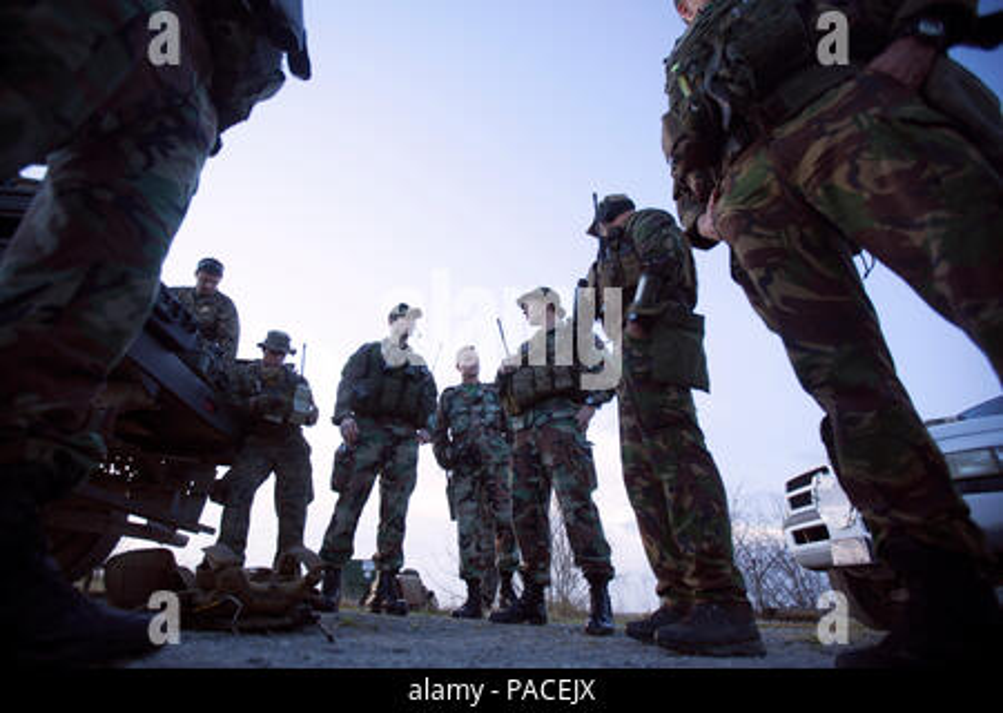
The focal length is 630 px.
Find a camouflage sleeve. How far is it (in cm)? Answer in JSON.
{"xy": [351, 384], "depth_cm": 381.2}
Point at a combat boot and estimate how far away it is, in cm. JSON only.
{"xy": [714, 631], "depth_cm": 164.6}
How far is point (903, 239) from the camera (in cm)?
117.7
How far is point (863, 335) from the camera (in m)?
1.307
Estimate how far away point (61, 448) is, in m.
1.096
